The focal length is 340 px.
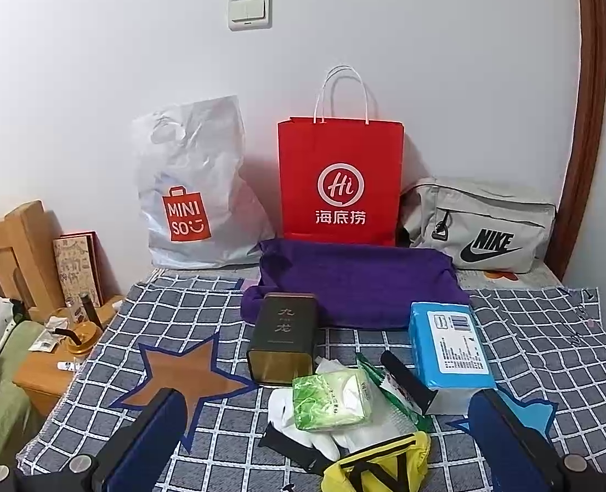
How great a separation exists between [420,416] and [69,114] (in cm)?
98.7

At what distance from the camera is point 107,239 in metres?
0.83

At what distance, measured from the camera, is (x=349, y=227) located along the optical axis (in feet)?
2.15

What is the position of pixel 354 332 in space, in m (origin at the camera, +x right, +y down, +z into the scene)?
(0.076, 0.128, 0.483)

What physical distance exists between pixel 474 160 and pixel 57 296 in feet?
3.90

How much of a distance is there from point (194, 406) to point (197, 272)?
1.055 ft

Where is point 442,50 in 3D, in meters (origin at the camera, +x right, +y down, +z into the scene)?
(0.283, -0.432, 0.591)

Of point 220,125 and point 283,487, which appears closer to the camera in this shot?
point 283,487

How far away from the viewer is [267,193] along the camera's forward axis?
760mm

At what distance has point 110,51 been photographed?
24.15 inches

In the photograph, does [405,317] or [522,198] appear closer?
[405,317]

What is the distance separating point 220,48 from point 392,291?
0.61 m

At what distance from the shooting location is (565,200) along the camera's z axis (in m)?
0.68

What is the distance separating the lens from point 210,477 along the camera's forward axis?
0.28 m

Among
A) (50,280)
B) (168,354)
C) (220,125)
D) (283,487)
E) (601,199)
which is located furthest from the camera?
(50,280)

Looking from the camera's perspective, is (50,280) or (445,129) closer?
(445,129)

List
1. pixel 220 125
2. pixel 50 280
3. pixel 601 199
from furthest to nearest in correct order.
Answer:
1. pixel 50 280
2. pixel 601 199
3. pixel 220 125

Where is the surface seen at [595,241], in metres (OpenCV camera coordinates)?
(0.705, -0.042, 0.594)

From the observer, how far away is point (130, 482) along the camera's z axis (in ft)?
0.20

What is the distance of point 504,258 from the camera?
618 mm

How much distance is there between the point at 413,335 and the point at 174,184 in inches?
17.88

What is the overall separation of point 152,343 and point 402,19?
30.03 inches

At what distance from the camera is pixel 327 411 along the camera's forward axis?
292 mm
